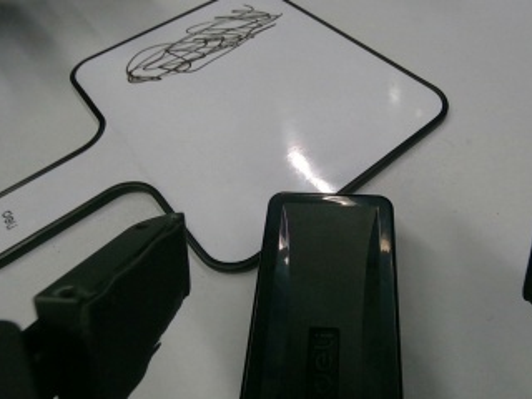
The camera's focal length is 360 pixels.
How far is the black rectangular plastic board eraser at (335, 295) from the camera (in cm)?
12.1
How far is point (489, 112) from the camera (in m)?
0.205
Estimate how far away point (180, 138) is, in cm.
20.5
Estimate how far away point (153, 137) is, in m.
0.207
